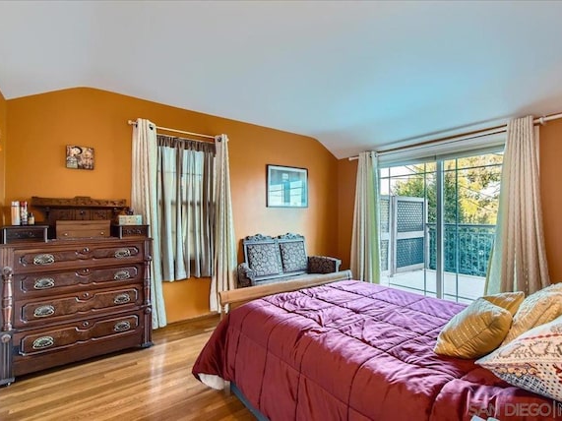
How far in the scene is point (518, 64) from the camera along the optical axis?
8.15 feet

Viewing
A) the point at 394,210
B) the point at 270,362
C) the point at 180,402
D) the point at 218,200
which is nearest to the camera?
the point at 270,362

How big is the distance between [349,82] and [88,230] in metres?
2.88

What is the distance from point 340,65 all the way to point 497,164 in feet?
7.44

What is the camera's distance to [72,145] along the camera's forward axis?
9.86 ft

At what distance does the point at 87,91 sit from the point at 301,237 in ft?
10.7

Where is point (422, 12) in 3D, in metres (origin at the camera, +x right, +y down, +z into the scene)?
(0.95, -1.32, 1.99)

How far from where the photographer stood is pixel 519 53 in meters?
2.36

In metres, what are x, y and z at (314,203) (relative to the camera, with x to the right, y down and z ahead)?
(0.56, -0.12, 4.97)

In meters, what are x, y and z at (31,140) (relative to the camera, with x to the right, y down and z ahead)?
(-2.36, -0.66, 2.80)

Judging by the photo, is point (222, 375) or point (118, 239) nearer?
point (222, 375)

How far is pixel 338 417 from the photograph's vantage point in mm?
1282

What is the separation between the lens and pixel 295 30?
222 centimetres

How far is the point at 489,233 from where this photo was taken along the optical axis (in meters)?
3.50

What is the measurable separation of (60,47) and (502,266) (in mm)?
4448

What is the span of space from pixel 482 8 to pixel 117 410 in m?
3.59

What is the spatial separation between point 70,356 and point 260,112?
3248 mm

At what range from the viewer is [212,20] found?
2.11m

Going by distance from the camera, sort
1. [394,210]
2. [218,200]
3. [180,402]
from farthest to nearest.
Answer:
[394,210] > [218,200] > [180,402]

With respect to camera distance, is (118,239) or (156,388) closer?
(156,388)

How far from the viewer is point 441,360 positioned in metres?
1.34

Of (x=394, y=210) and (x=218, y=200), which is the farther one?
(x=394, y=210)

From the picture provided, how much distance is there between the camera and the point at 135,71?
9.22 ft
